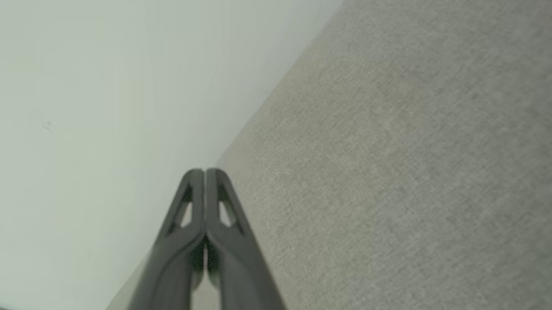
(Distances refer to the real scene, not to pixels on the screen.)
Pixel (432, 118) lies at a distance from pixel (27, 127) of about 67.6 centimeters.
Compared with pixel (415, 159), pixel (327, 84) is farther from the lens by 11.2 centimeters.
Pixel (27, 127) lies at roughly 61.6 centimeters from the camera.
The camera is separated from pixel (323, 151) by 29.1 centimeters.
In this image, the depth of pixel (432, 118) is roughly 22.8 centimeters.
Looking through the camera, pixel (514, 222) is about 17.3 centimeters away.
From the viewpoint of this photo, pixel (111, 254) is 82.0 centimeters away.
The distance of pixel (327, 84) from pixel (111, 254) is about 71.8 centimeters.
